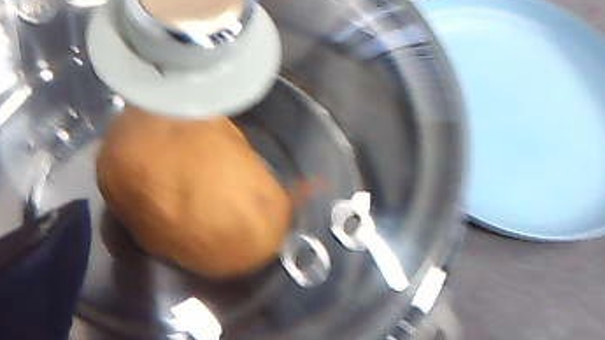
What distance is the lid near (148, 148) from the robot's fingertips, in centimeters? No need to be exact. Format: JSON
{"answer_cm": 23}
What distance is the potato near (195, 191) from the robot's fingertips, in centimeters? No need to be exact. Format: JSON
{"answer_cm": 22}
